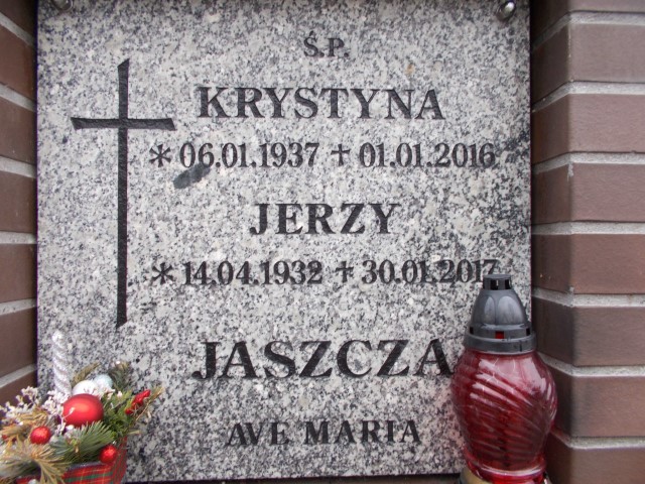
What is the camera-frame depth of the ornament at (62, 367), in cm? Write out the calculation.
Edges: (58, 330), (63, 397)
True size across the line of sight ≈ 7.2 cm
Apparent size = √((63 - 58)² + (397 - 330)²) = 67 px
Focal length ≈ 480 px
Depth = focal length · true size / apparent size = 480 · 7.2 / 67 = 51.6 cm
